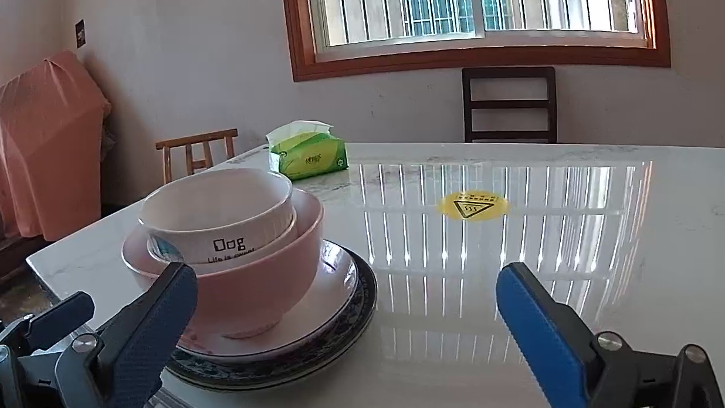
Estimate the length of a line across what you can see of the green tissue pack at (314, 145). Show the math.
Actual size ≈ 13.6 cm
Endpoints: (269, 156), (341, 140)
Apparent size = √((341 - 269)² + (156 - 140)²) = 74 px
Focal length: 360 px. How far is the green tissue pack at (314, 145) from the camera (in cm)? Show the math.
Distance from the camera = focal length × actual size / apparent size = 360 × 13.6 / 74 = 66.2 cm
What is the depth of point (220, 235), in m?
0.196
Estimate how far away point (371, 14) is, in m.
1.523
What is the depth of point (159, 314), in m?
0.081
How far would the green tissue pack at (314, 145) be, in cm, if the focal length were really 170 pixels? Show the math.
Distance from the camera = focal length × actual size / apparent size = 170 × 13.6 / 74 = 31.2 cm
